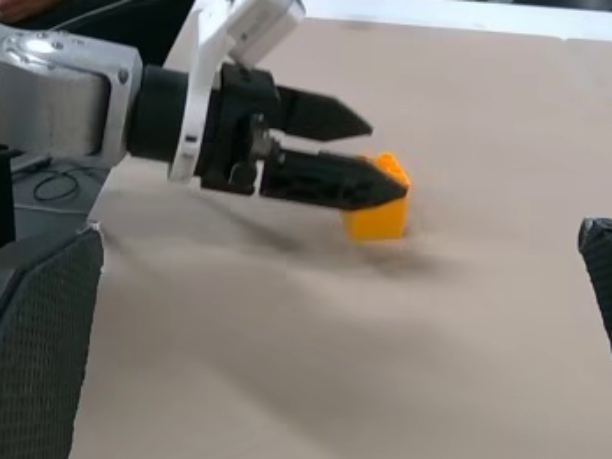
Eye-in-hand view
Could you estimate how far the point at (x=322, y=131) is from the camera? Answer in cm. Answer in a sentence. It's roughly 40.6cm from the lens.
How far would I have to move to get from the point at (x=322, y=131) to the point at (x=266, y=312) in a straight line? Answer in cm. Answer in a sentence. It's about 11.9cm.
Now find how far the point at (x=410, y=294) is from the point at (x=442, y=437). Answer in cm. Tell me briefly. 8.8cm or so.
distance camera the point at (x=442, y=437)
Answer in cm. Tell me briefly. Approximately 29.3cm.
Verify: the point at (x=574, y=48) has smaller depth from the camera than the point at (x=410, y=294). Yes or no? No.
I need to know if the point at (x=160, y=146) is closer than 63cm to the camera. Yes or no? Yes.
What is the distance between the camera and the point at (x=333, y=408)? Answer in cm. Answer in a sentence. The depth is 30.1cm.
